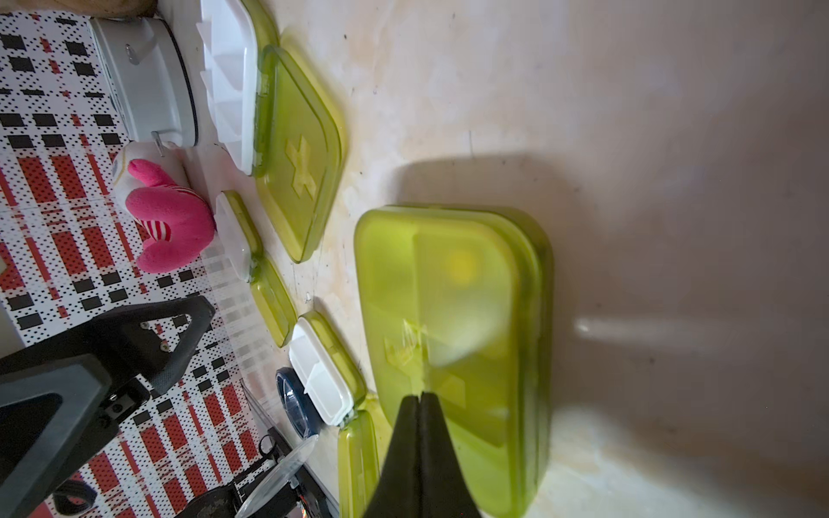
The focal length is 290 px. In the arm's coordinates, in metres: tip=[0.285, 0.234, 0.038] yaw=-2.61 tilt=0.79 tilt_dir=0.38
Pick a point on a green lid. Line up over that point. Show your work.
Green lid: pixel (453, 270)
Spot straight below the gripper: (471, 371)
Gap right in the image ~ 0.005 m (measured in the arm's xy plane; from this camera angle, the point appears left of the landing spot)
Gap up in the image ~ 0.049 m
Image right, in the arm's axes = (cos(yaw), sin(yaw)) = (cos(-2.61), sin(-2.61)) = (-0.862, -0.507)
Image up, in the arm's axes = (-sin(yaw), cos(yaw)) = (0.507, -0.862)
Move = gap right * image right + gap up * image up = 0.005 * (-0.862, -0.507) + 0.049 * (0.507, -0.862) = (0.021, -0.045) m
New position = tip + move = (0.285, 0.234) + (0.021, -0.045) = (0.306, 0.189) m
Length of the move = sqrt(0.021**2 + (-0.045)**2) = 0.050 m
Lined up already (within 0.02 m)? 0.050 >= 0.02, so no
